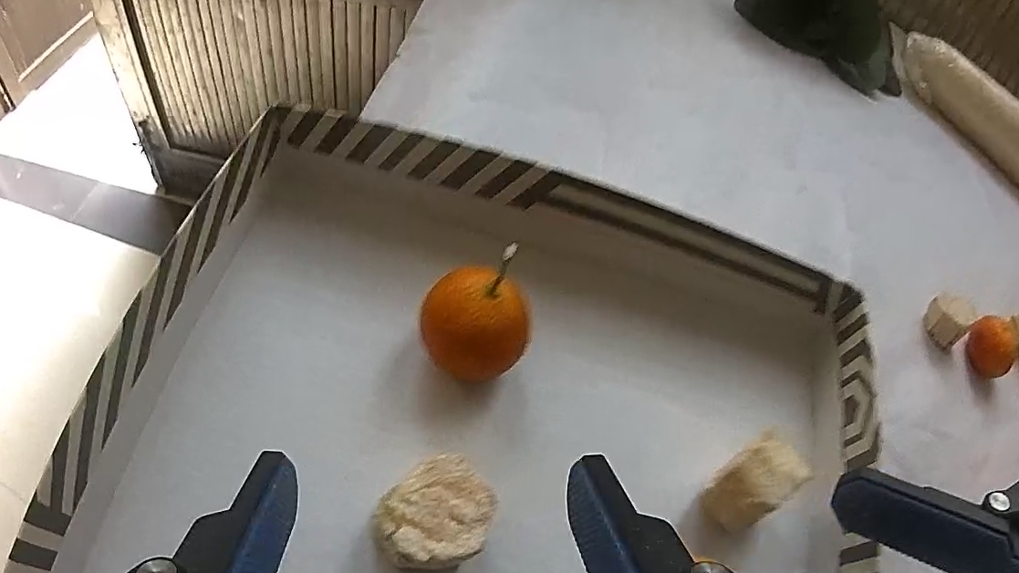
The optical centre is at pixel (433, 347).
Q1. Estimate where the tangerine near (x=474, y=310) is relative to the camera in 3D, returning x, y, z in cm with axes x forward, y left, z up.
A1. (14.9, -1.2, 0.6)

